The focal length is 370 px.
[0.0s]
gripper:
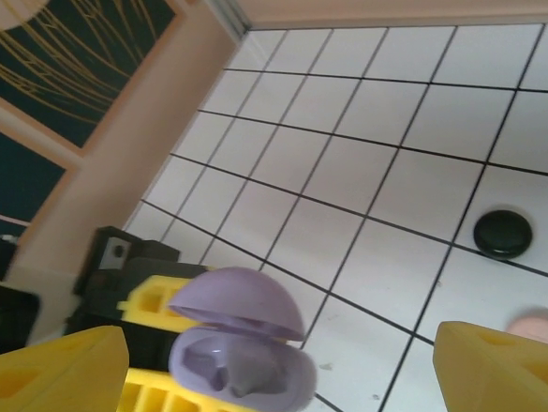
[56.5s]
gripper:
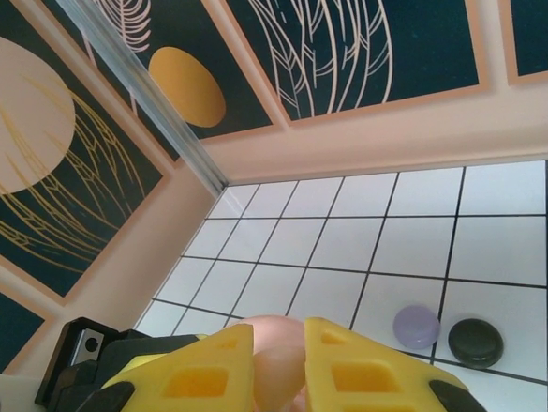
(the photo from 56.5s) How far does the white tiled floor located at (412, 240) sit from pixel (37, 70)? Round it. 66 cm
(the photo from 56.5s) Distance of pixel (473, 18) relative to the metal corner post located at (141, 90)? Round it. 60 cm
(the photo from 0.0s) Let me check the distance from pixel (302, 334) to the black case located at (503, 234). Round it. 31 cm
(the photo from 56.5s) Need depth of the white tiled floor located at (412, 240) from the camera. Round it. 51 cm
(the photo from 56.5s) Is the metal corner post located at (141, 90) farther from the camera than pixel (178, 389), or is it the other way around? the metal corner post located at (141, 90)
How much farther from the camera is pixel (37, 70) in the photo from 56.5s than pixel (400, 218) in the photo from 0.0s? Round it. 20 cm
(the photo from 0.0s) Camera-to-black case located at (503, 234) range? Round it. 35 cm
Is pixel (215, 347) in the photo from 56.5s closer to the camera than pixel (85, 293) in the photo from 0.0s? yes
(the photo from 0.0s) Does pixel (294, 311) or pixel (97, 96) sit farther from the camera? pixel (97, 96)
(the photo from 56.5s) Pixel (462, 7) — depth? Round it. 43 cm
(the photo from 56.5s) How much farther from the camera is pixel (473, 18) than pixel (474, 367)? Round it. 8 cm
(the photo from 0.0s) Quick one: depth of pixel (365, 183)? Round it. 46 cm
